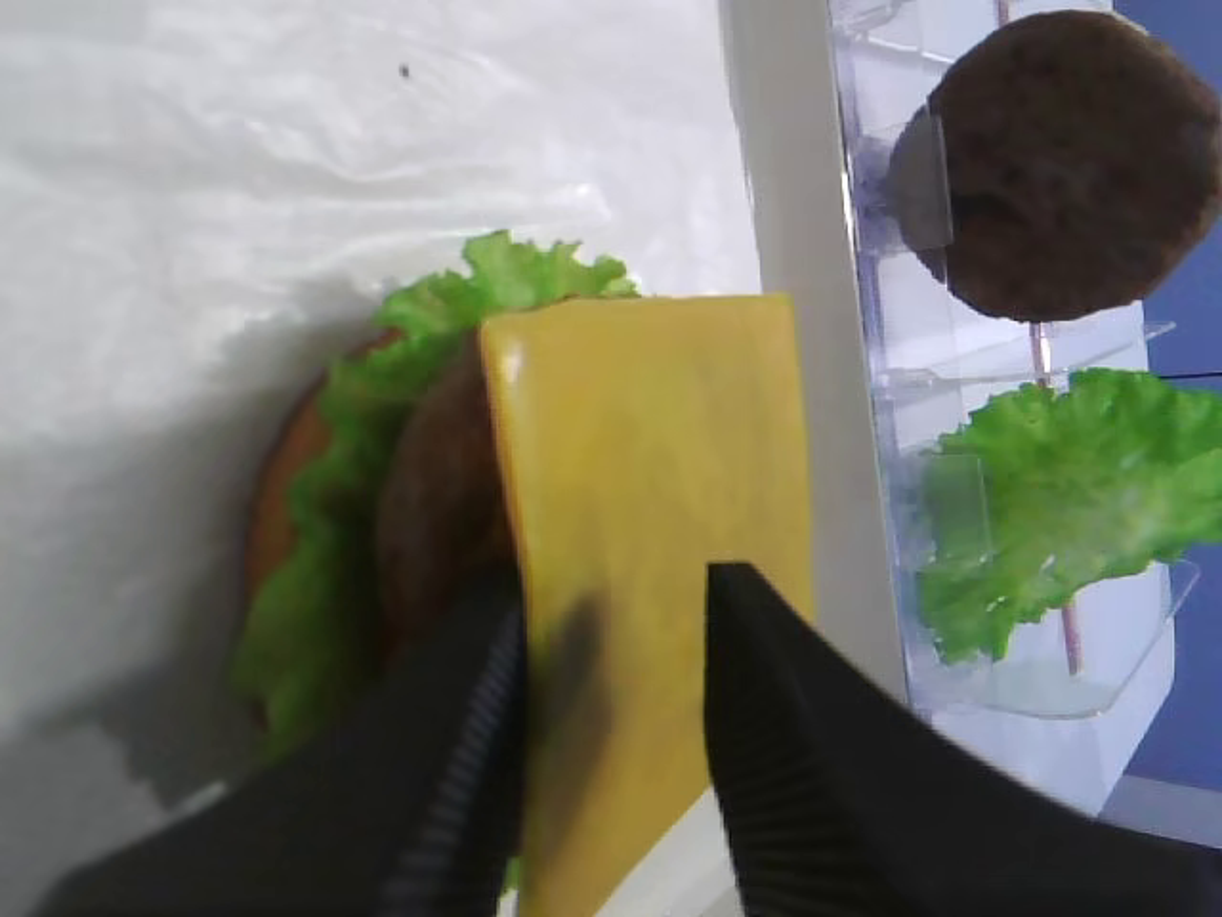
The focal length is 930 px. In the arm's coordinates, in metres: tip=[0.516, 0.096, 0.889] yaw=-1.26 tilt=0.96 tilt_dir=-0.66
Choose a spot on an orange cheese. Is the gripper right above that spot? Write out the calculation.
Orange cheese: at (652, 434)
Where the gripper would land: (616, 630)
Gap right in the picture ≈ 0.009 m
Gap up in the picture ≈ 0.027 m
Picture right, in the arm's axes = (cos(yaw), sin(yaw)) = (cos(-1.26), sin(-1.26)) = (0.306, -0.952)
Picture up, in the arm's axes = (-sin(yaw), cos(yaw)) = (0.952, 0.306)
Move = gap right × picture right + gap up × picture up = 0.009 × (0.306, -0.952) + 0.027 × (0.952, 0.306) = (0.028, 0.000) m
Target = tip + move = (0.516, 0.096) + (0.028, 0.000) = (0.544, 0.096) m
Distance to move = √(0.028² + 0.000²) = 0.028 m
Lined up (within 0.02 m)? 0.028 ≥ 0.02, so no
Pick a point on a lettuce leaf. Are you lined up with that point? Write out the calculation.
Lettuce leaf: at (1100, 472)
Where the gripper would land: (616, 630)
Gap right in the picture ≈ 0.223 m
Gap up in the picture ≈ 0.027 m
Picture right, in the arm's axes = (cos(yaw), sin(yaw)) = (cos(-1.26), sin(-1.26)) = (0.306, -0.952)
Picture up, in the arm's axes = (-sin(yaw), cos(yaw)) = (0.952, 0.306)
Move = gap right × picture right + gap up × picture up = 0.223 × (0.306, -0.952) + 0.027 × (0.952, 0.306) = (0.094, -0.204) m
Target = tip + move = (0.516, 0.096) + (0.094, -0.204) = (0.610, -0.108) m
Distance to move = √(0.094² + (-0.204)²) = 0.225 m
Lined up (within 0.02 m)? 0.225 ≥ 0.02, so no
